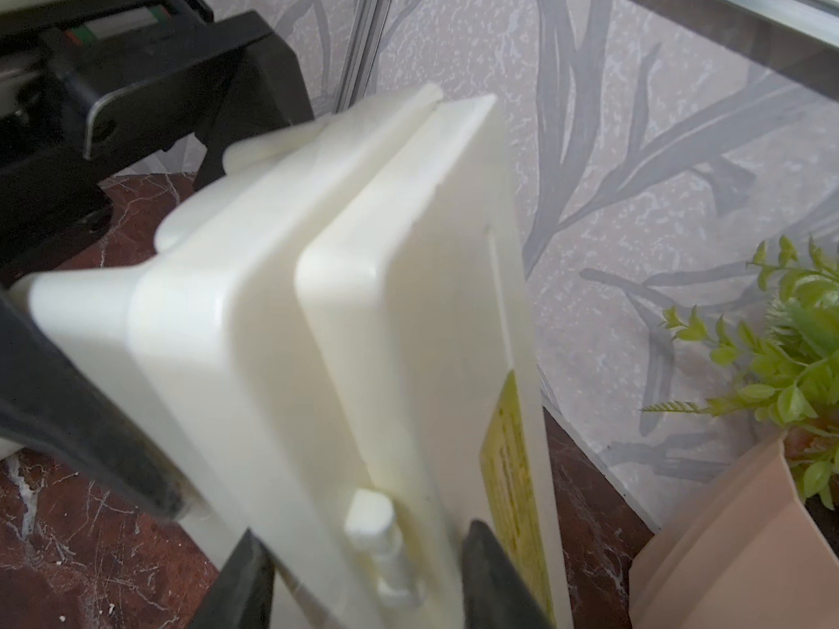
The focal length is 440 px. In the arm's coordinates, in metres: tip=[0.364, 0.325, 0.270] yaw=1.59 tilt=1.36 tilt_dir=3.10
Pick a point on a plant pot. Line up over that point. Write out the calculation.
Plant pot: at (748, 604)
Where the gripper would land: (366, 541)
Offset right in the image ≈ 0.283 m
Offset up in the image ≈ 0.055 m (measured in the arm's xy plane; from this camera angle, the point appears below the landing spot)
Image right, in the arm's axes = (cos(yaw), sin(yaw)) = (cos(1.59), sin(1.59)) = (-0.019, 1.000)
Image up, in the arm's axes = (-sin(yaw), cos(yaw)) = (-1.000, -0.019)
Move = offset right · image right + offset up · image up = 0.283 · (-0.019, 1.000) + 0.055 · (-1.000, -0.019) = (-0.060, 0.282) m
Goal = tip + move = (0.364, 0.325) + (-0.060, 0.282) = (0.304, 0.607) m
Distance to move = √((-0.060)² + 0.282²) = 0.288 m
Lined up to begin with (within 0.02 m)? 0.288 ≥ 0.02, so no
